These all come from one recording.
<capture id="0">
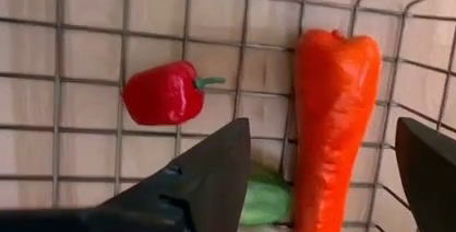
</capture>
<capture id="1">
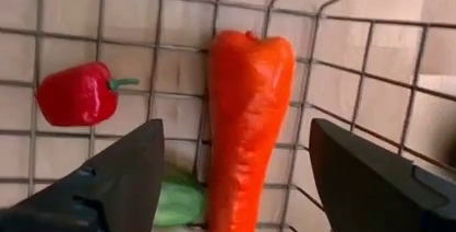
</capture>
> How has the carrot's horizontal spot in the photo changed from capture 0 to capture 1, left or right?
left
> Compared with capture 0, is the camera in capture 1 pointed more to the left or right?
right
